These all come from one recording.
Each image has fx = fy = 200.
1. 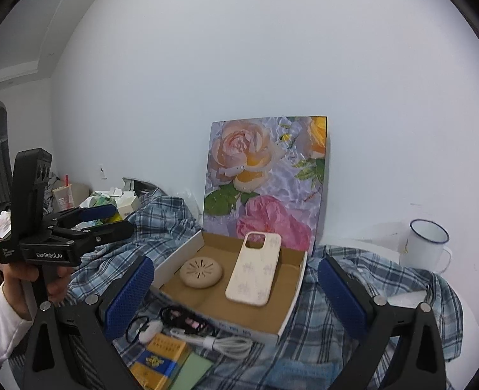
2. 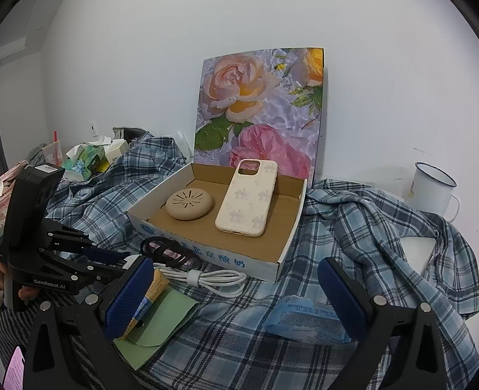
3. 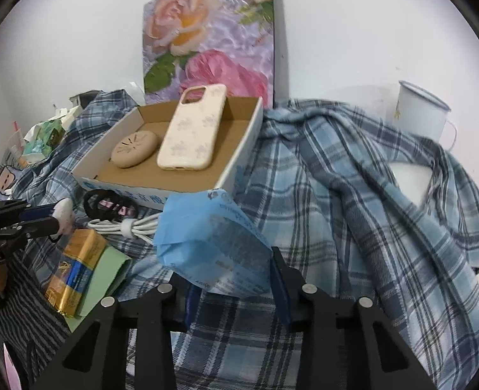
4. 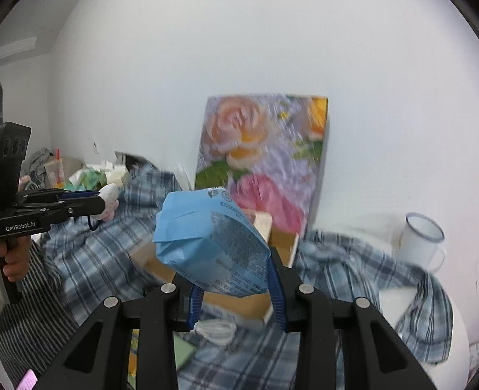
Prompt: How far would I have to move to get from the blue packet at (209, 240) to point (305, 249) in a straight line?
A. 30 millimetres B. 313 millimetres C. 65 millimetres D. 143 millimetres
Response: B

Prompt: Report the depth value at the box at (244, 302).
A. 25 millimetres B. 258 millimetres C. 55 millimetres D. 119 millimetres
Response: B

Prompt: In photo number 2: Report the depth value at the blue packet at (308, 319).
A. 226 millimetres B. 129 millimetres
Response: B

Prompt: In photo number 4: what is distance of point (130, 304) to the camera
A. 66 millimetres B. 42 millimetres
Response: A

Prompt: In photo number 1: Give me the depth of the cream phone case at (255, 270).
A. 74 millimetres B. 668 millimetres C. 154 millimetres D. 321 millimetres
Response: D

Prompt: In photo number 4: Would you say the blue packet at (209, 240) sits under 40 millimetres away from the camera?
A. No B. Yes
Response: A

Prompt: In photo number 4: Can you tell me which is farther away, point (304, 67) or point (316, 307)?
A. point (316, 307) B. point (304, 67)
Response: B

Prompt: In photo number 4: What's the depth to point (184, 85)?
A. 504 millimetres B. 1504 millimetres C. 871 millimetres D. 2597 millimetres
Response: A

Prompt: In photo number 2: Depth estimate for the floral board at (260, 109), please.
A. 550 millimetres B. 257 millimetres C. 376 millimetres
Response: C

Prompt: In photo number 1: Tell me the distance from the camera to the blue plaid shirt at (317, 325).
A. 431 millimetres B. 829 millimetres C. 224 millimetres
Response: C

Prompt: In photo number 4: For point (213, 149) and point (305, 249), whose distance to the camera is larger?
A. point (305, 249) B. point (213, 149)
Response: B

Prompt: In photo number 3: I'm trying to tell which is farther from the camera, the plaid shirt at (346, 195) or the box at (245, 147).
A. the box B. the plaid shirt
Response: A

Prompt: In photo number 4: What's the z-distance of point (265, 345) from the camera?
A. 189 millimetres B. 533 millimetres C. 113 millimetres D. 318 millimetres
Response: A

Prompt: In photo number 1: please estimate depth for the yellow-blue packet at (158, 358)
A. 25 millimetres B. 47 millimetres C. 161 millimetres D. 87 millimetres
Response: C

